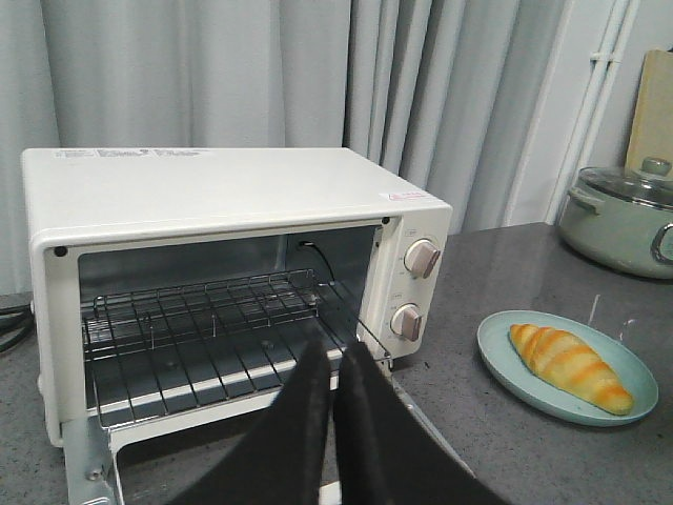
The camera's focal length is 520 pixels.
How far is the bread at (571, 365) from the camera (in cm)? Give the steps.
Real size ≈ 5.8 cm
Opposite edges: (559, 388), (584, 343)
Apparent size = sqrt((584 - 559)^2 + (388 - 343)^2) = 51 px
Distance = focal length * real size / apparent size = 520 * 5.8 / 51 = 59.1 cm
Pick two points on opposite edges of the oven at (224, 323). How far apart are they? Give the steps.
Real size ≈ 33.5 cm
Opposite edges: (37, 327), (425, 319)
Apparent size = sqrt((425 - 37)^2 + (327 - 319)^2) = 388 px
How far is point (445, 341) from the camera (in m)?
0.646
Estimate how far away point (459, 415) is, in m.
0.530
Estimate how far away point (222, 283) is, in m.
0.620
